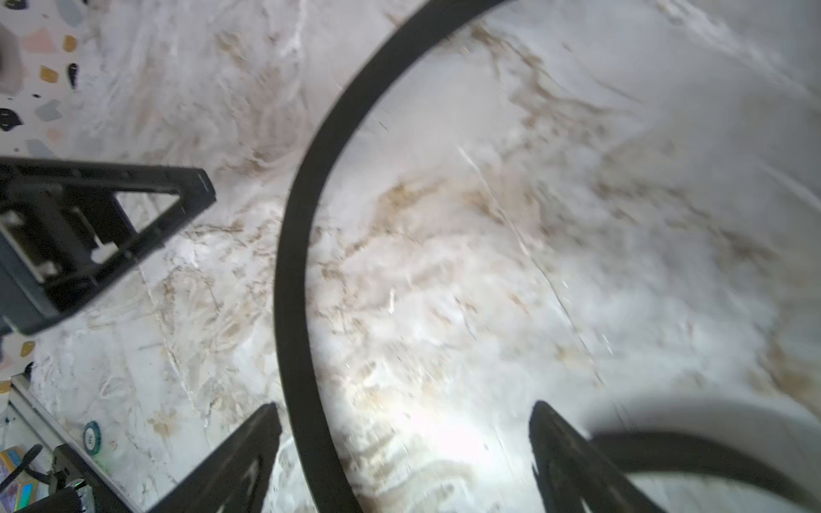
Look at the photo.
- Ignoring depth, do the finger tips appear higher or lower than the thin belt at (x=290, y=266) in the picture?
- Lower.
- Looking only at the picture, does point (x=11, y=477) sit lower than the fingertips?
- Yes.
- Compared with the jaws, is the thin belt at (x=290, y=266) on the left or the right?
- Left.
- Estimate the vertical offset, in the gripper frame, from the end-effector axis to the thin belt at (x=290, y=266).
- Down: 3.2cm.
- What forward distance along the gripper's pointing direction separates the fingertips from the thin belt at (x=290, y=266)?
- 15.6cm.
